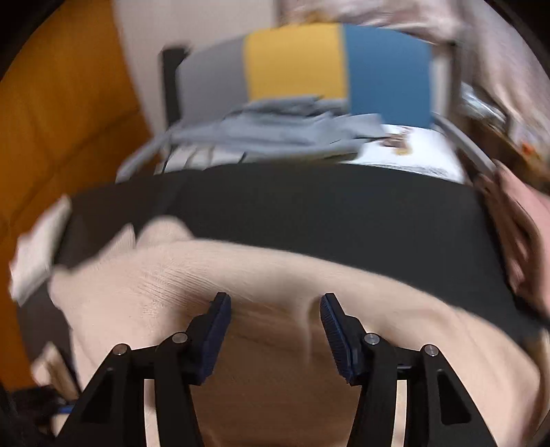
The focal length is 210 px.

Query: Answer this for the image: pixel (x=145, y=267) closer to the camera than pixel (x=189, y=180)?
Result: yes
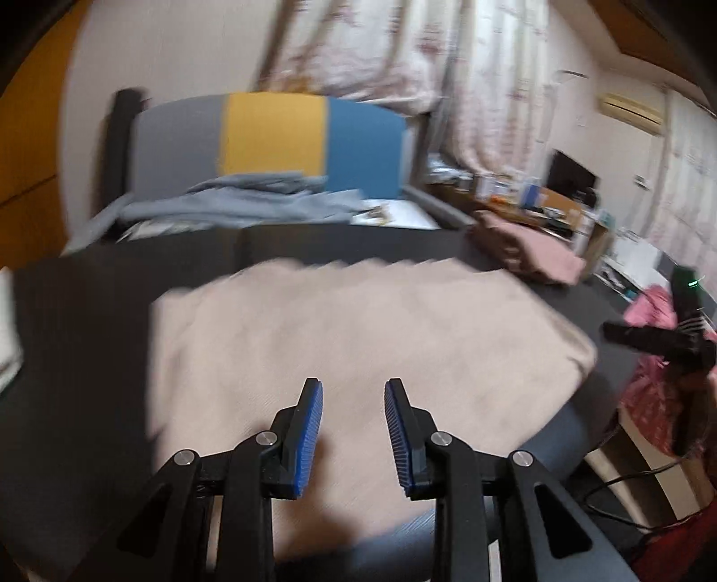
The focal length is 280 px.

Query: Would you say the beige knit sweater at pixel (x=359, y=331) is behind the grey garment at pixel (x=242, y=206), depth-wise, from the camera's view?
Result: no
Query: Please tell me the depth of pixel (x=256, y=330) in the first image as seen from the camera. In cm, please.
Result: 11.7 centimeters
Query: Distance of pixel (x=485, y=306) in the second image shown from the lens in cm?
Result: 30.4 centimeters
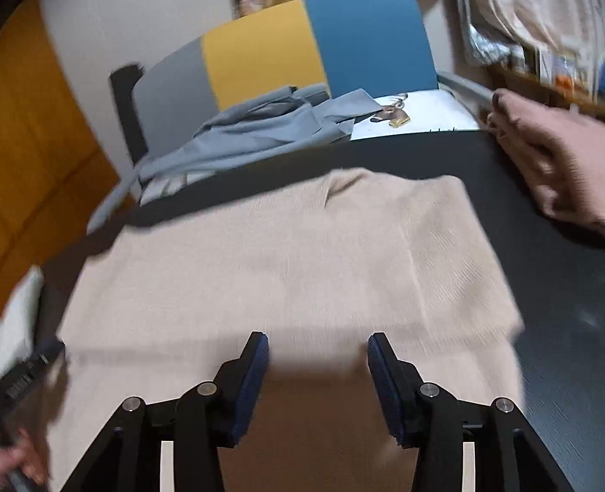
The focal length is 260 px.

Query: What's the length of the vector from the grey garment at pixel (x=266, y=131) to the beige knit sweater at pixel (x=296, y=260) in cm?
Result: 59.4 centimeters
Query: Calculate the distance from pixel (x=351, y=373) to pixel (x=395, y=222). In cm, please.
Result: 12.1 centimeters
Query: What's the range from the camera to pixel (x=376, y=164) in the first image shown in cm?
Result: 51.2 centimeters
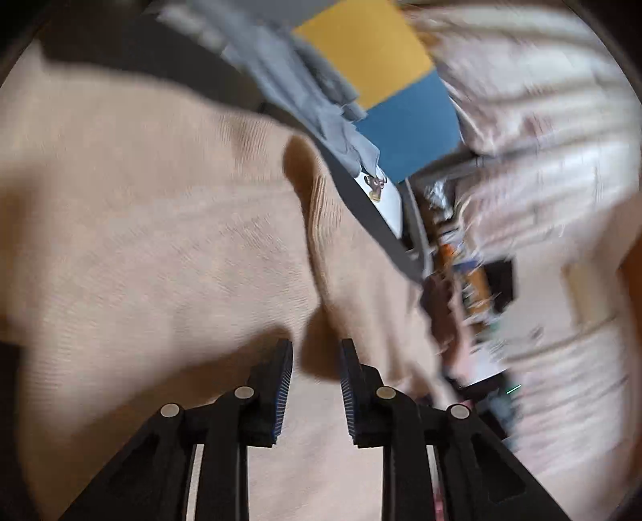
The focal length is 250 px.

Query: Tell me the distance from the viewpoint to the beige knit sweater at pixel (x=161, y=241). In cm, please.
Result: 9.2 centimeters
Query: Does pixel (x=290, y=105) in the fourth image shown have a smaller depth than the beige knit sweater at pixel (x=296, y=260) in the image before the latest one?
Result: no
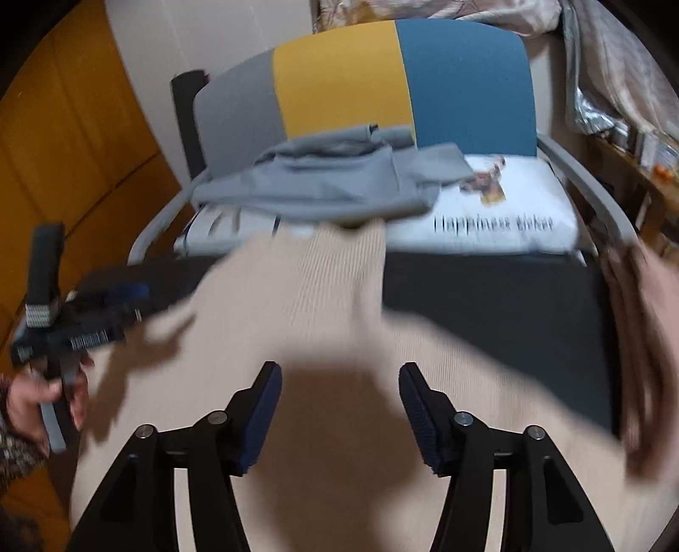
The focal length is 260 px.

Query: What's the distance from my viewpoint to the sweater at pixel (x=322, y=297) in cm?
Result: 25.0 centimeters
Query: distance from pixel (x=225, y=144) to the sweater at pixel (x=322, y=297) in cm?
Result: 83.2 centimeters
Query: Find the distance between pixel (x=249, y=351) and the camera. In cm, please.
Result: 23.0 centimeters
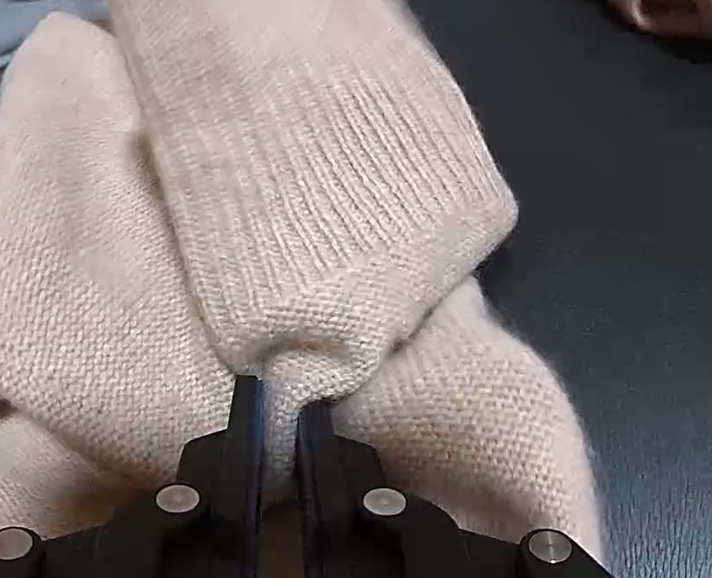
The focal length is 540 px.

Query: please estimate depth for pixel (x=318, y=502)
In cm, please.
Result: 8.1 centimeters
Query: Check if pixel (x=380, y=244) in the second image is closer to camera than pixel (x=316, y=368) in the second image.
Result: no
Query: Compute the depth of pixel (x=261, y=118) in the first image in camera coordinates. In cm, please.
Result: 64.4 centimeters
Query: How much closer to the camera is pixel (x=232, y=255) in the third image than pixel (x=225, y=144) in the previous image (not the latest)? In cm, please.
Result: 52.9 centimeters
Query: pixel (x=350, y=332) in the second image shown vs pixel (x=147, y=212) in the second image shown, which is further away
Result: pixel (x=147, y=212) in the second image shown
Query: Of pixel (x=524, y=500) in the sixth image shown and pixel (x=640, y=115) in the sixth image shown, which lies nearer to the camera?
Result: pixel (x=524, y=500) in the sixth image shown
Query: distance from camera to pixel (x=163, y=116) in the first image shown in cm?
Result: 110.7 centimeters
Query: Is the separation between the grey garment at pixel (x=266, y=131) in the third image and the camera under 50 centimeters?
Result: no
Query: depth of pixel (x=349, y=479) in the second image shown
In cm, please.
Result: 13.7 centimeters
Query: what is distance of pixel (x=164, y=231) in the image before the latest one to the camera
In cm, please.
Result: 69.7 centimeters
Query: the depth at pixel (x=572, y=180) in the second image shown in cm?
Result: 175.8 centimeters
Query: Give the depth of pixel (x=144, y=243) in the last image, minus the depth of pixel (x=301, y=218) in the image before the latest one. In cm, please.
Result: -43.2 centimeters
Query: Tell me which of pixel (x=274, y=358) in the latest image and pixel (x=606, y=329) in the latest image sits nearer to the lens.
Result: pixel (x=274, y=358) in the latest image
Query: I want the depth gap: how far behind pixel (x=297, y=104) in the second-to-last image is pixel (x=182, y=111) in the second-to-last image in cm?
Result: 12.4 centimeters
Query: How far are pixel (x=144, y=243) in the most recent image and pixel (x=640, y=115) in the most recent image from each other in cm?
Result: 18.7 centimeters
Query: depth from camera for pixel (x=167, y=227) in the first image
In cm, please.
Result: 17.4 centimeters
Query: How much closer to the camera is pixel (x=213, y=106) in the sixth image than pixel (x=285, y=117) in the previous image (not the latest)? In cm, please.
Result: 51.0 centimeters
